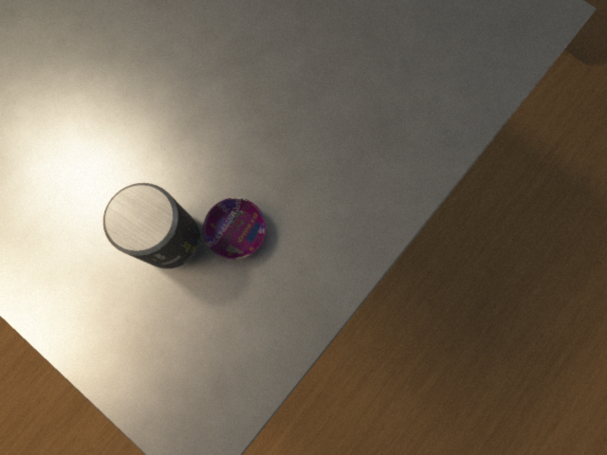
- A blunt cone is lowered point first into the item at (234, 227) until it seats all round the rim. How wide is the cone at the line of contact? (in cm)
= 7.1
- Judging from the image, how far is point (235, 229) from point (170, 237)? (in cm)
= 11.9
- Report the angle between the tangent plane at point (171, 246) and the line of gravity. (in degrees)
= 0
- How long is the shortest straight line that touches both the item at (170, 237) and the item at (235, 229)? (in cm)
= 0.7
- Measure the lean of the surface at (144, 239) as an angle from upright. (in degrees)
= 90
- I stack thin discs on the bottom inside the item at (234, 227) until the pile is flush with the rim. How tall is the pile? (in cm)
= 1.9
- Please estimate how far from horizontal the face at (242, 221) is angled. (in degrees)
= 0
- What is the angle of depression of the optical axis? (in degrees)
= 78
